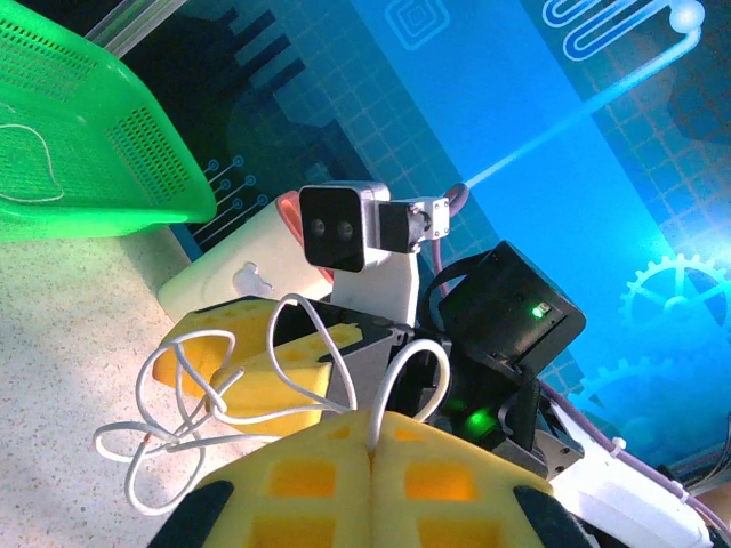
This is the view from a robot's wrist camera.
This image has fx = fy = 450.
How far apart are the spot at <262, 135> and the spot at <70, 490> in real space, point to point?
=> approx. 52.7 cm
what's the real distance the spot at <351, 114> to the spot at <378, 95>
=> approx. 4.9 cm
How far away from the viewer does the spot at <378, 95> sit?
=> approx. 65.6 cm
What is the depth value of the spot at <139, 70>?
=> approx. 71.7 cm
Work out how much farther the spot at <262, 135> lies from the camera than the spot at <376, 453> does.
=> approx. 62.4 cm
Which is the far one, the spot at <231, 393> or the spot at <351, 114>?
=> the spot at <351, 114>
